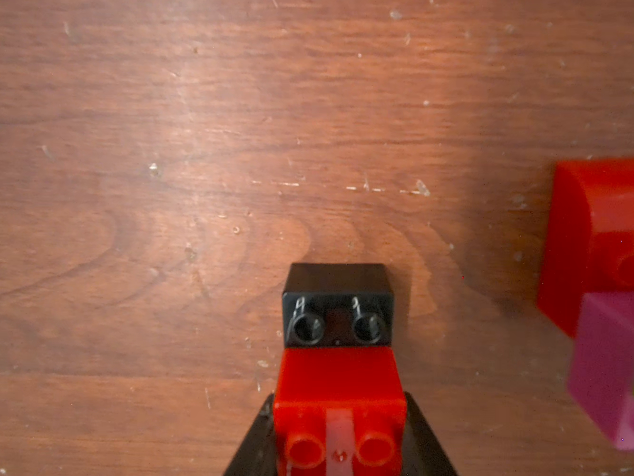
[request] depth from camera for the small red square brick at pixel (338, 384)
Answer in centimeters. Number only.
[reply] 7.7
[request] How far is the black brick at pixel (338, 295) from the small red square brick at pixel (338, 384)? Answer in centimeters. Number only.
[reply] 2.1
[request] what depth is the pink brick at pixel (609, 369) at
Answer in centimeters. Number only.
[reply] 7.2
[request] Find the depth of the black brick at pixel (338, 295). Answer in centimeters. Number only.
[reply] 8.7
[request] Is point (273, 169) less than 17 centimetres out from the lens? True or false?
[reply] true
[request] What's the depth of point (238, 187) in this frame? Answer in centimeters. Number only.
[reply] 10.1
